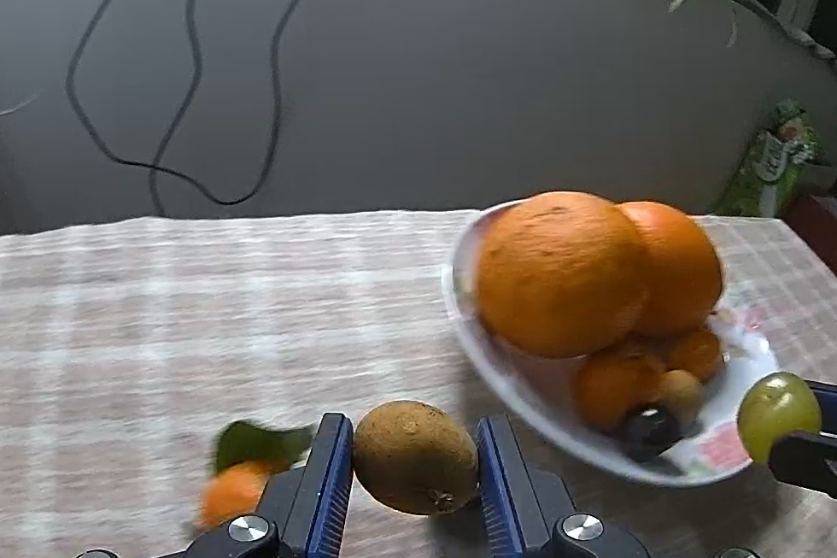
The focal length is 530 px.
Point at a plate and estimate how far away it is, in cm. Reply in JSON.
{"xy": [731, 321], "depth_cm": 25.0}
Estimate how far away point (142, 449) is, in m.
0.17
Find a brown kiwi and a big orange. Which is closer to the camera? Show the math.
Brown kiwi: at (418, 464), depth ≈ 10.8 cm
Big orange: at (560, 286), depth ≈ 17.9 cm
Depths: 10.8 < 17.9
Closer to the camera: brown kiwi
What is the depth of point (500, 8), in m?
0.51
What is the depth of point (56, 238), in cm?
23.4
